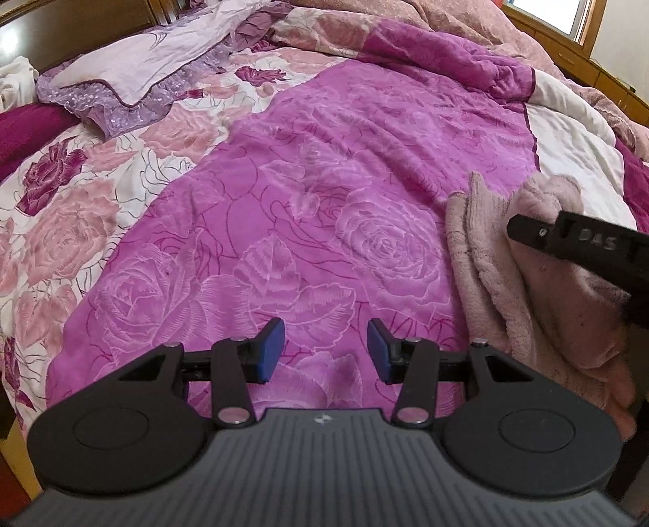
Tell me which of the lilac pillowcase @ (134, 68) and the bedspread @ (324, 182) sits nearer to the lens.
bedspread

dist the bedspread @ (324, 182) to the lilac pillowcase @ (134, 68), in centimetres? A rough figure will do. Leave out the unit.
36

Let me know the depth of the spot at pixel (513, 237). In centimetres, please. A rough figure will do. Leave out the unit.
18

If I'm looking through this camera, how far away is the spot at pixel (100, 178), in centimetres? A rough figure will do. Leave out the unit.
25

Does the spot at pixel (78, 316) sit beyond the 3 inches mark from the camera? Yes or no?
yes

